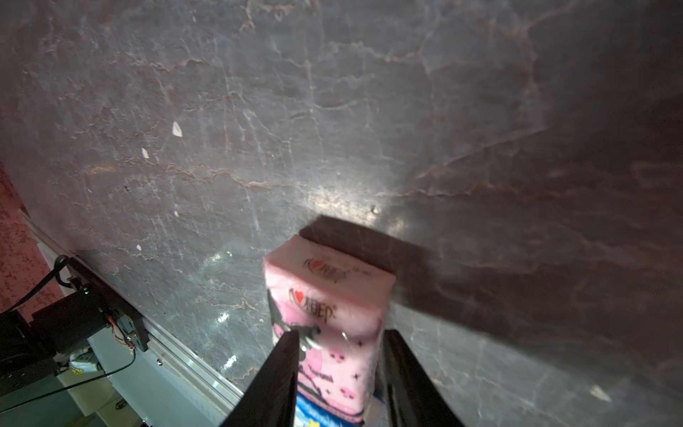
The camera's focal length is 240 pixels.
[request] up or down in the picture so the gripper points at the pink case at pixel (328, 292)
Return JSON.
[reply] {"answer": "up"}
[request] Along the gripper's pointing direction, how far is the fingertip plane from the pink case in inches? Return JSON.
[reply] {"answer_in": 0.2}
